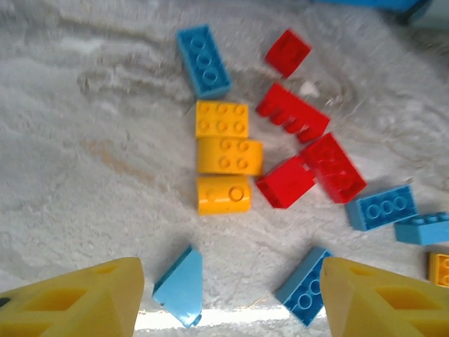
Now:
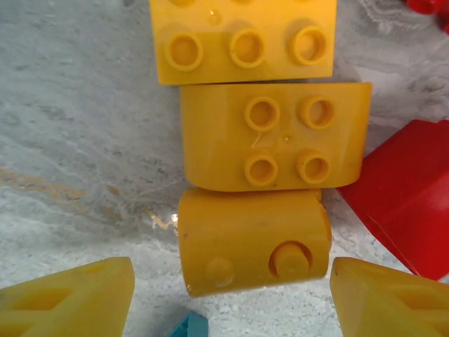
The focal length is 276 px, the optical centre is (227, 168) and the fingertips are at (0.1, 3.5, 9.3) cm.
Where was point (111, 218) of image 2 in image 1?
[162, 190]
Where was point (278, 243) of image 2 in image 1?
[231, 186]
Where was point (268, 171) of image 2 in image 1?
[228, 164]
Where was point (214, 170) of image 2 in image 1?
[209, 164]
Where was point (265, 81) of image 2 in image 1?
[228, 136]
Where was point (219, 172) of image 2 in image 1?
[211, 164]
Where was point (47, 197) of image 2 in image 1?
[138, 178]
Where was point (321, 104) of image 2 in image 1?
[245, 144]
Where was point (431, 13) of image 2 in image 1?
[280, 124]
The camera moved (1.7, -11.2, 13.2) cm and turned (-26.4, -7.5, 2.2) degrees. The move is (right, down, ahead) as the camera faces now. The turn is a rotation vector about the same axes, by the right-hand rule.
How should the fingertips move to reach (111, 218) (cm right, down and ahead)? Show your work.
Match in image 1: (162, 190)
Lens distortion: small
With the camera's turn undone = (162, 190) rotated by (26.4, 7.5, -2.2) degrees = (195, 60)
Shift in y = 60 - 218 = -158 px
Pixels from centre = 60 - 168 = -108 px
Depth = (focal length · move down - pixels from centre · move ahead) / shift = (276 · (-11.2) - (-108) · 13.2) / (-158) = (-3091.2 - (-1425.6)) / (-158) = -1665.6 / (-158) = 10.5 cm
Right of the camera = (x - centre x) · depth / focal length = (111 - 227) · 10.5 / 276 = -4.4 cm
Down from the camera = (y - centre y) · depth / focal length = (218 - 168) · 10.5 / 276 = 1.9 cm
From the fingertips = (right, down, depth) - fingertips = (-4.4, 1.9, 10.5) - (0.1, 3.5, 9.3) = (-4.5, -1.6, 1.2) cm
Between the fingers? no
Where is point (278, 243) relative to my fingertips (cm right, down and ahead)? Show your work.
Match in image 1: (231, 186)
Lens distortion: small
With the camera's turn undone = (231, 186) rotated by (26.4, 7.5, -2.2) degrees = (268, 51)
Shift in y = 51 - 243 = -192 px
Pixels from centre = 51 - 168 = -117 px
Depth = (focal length · move down - pixels from centre · move ahead) / shift = (276 · (-11.2) - (-117) · 13.2) / (-192) = (-3091.2 - (-1544.4)) / (-192) = -1546.8 / (-192) = 8.1 cm
Right of the camera = (x - centre x) · depth / focal length = (278 - 227) · 8.1 / 276 = 1.5 cm
Down from the camera = (y - centre y) · depth / focal length = (243 - 168) · 8.1 / 276 = 2.2 cm
From the fingertips = (right, down, depth) - fingertips = (1.5, 2.2, 8.1) - (0.1, 3.5, 9.3) = (1.4, -1.3, -1.2) cm
Between the fingers? maybe
